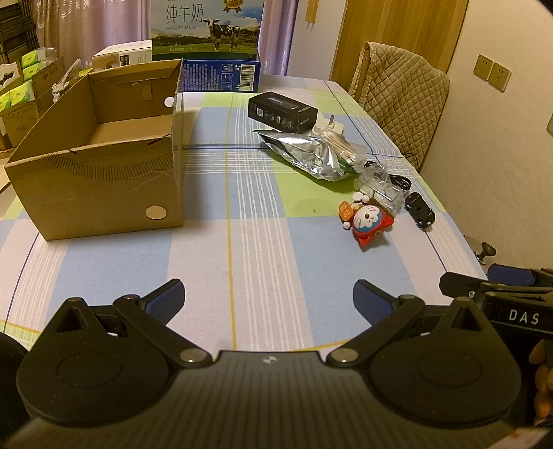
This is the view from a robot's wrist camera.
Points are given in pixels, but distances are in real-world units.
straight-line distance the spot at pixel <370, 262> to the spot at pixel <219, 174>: 9.9 inches
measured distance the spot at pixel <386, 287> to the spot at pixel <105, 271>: 13.0 inches
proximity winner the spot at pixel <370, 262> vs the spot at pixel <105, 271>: the spot at pixel <105, 271>
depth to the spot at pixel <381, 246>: 12.7 inches
